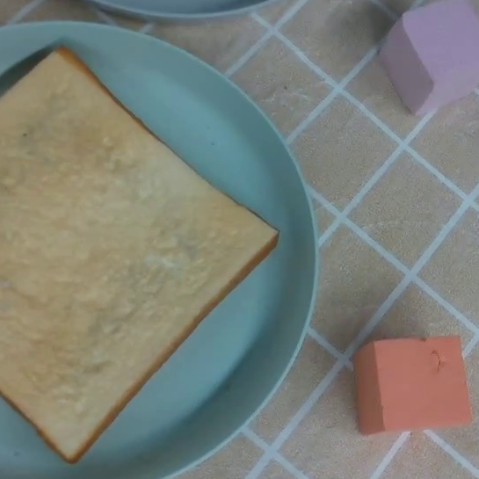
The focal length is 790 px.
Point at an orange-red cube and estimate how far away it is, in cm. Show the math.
Position in the image: (411, 385)
Edge pixels: (355, 389), (467, 379)
Apparent size = sqrt((467 - 355)^2 + (389 - 379)^2) = 112 px
Physical size: about 4.5 cm
Distance = focal length * physical size / apparent size = 790 * 4.5 / 112 = 31.7 cm
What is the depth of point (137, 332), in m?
0.298
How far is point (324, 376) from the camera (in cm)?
32.9
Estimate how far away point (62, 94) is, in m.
0.315
